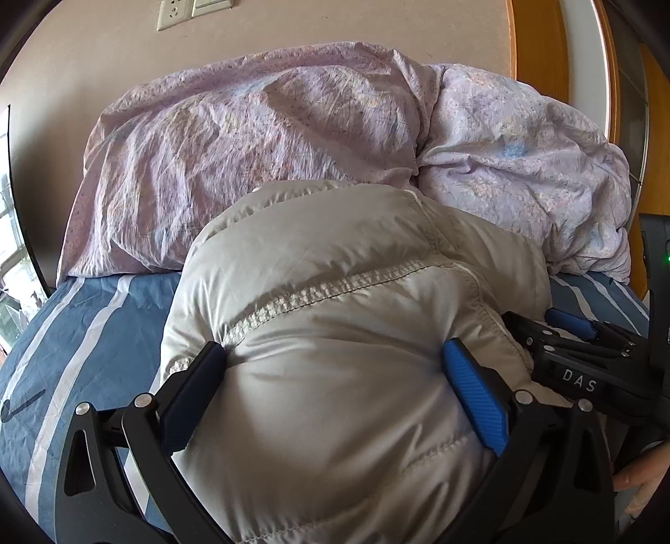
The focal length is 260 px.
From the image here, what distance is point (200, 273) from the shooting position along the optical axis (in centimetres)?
13.0

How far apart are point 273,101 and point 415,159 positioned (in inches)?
7.68

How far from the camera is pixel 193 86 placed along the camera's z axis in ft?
0.83

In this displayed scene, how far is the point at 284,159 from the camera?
238 mm

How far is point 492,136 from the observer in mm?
261

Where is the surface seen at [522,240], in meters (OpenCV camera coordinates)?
(0.168, -0.028, 0.185)

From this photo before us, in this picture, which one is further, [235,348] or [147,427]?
[235,348]

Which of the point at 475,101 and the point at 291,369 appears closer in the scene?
the point at 291,369

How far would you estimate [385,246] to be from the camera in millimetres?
132

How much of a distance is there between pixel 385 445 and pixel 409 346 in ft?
0.15

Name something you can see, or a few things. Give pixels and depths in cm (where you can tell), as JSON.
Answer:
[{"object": "crumpled lilac duvet", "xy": [272, 146], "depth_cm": 23.8}, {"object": "blue striped bed sheet", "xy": [92, 327]}]

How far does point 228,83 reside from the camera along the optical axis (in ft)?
0.85

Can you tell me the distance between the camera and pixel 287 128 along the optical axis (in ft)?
0.77

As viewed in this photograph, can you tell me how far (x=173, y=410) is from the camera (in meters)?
0.06

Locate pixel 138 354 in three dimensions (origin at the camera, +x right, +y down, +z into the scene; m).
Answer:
(-0.188, 0.079, 0.186)

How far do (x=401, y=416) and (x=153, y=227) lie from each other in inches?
12.04

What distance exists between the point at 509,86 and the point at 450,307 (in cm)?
36.1

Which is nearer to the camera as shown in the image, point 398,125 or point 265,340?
point 265,340
